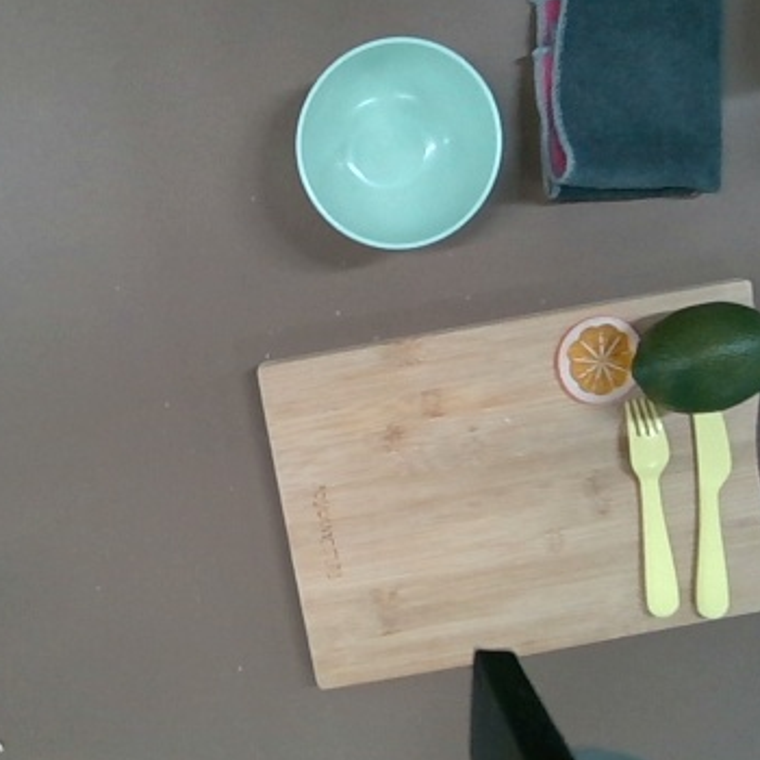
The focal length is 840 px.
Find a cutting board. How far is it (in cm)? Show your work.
Location: (457, 491)
Edges: (501, 322), (560, 647)
Apparent size = √((560 − 501)² + (647 − 322)²) = 330 px
Physical size ≈ 23.6 cm
Depth = focal length × physical size ÷ apparent size = 840 × 23.6 ÷ 330 = 60.1 cm
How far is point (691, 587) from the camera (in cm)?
58.0
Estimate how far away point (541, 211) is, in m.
0.546
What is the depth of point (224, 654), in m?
0.600
